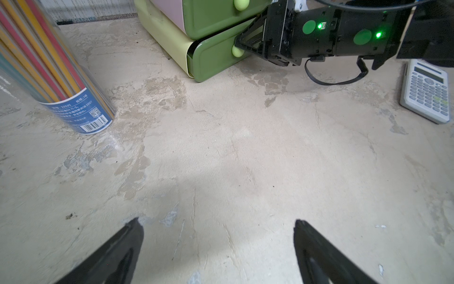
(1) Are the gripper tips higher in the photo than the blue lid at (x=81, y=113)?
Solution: no
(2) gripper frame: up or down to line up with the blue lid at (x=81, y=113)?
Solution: up
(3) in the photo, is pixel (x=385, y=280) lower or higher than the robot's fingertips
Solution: lower
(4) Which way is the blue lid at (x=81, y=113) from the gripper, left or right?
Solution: left
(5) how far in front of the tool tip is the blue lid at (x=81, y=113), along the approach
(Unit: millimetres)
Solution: 139 millimetres
